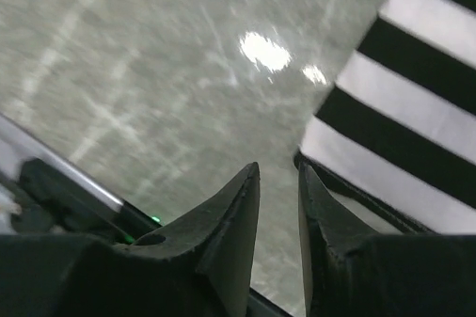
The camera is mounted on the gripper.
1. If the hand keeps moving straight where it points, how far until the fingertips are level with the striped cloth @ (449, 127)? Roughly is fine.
around 3 cm
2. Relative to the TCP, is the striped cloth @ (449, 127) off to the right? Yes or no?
yes
